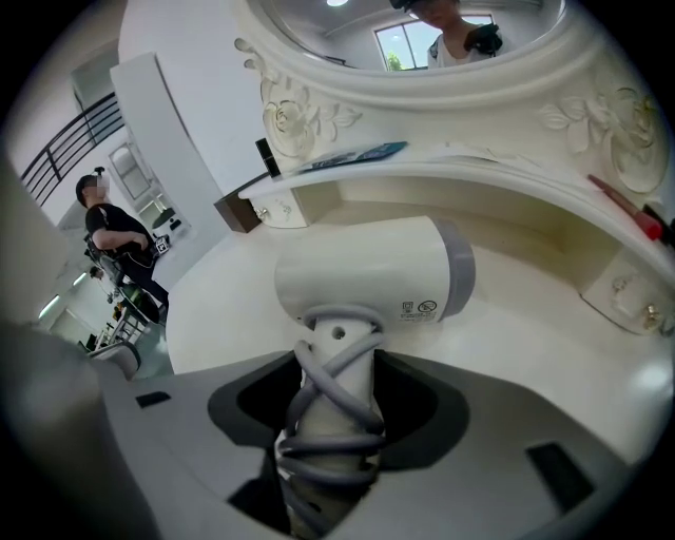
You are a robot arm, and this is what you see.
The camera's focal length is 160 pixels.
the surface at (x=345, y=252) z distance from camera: 97 mm.
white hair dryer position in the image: (x=369, y=275)
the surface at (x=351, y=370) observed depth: 83 mm.
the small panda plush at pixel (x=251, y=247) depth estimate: No small panda plush in view.
